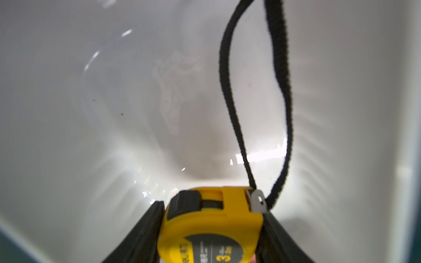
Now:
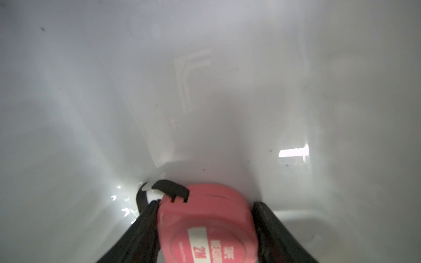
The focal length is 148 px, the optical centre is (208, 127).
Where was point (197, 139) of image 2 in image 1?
[223, 163]
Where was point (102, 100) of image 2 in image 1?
[158, 139]
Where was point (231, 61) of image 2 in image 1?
[250, 119]
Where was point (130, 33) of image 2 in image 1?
[187, 101]
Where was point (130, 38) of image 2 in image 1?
[186, 104]
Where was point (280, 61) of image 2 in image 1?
[278, 121]
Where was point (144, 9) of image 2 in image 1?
[199, 89]
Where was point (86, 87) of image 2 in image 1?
[147, 131]
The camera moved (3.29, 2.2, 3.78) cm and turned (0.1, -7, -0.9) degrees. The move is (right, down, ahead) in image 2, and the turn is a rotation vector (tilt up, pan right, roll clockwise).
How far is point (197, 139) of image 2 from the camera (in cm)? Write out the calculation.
Same point in image 1: (223, 163)
Lens distortion: small
Corrected for the turn = (223, 163) rotated by (-0.1, 7, 0.9) degrees = (241, 164)
Parallax in x = 241 - 197 = 44 px
Pixels from centre = 241 - 208 = 33 px
Depth = (focal length · move right - pixels from centre · move ahead) / parallax = (148 · 3.29 - 33 · 3.78) / 44 = (486.92 - 124.74) / 44 = 362.18 / 44 = 8.2 cm
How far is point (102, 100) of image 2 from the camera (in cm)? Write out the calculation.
Same point in image 1: (158, 139)
Lens distortion: small
Corrected for the turn = (158, 139) rotated by (-0.1, 7, 0.9) degrees = (177, 138)
Parallax in x = 177 - 102 = 75 px
Pixels from centre = 177 - 208 = -31 px
Depth = (focal length · move right - pixels from centre · move ahead) / parallax = (148 · 3.29 - (-31) · 3.78) / 75 = (486.92 - (-117.18)) / 75 = 604.1 / 75 = 8.1 cm
